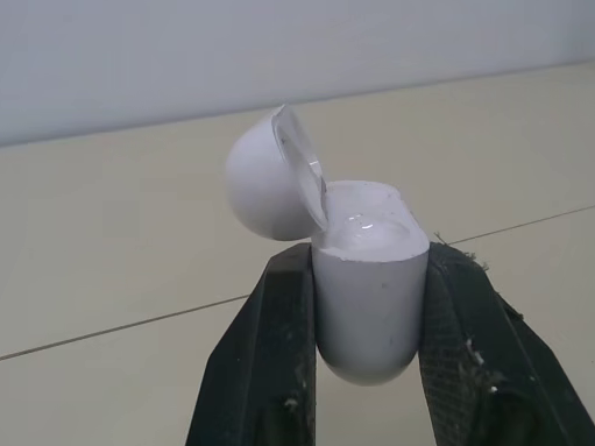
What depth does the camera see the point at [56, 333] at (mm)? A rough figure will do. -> 254 mm
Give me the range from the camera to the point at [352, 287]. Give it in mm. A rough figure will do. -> 75 mm
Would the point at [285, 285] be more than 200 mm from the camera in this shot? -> Nope
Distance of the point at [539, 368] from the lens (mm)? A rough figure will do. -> 60 mm
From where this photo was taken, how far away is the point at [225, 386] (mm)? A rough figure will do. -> 63 mm
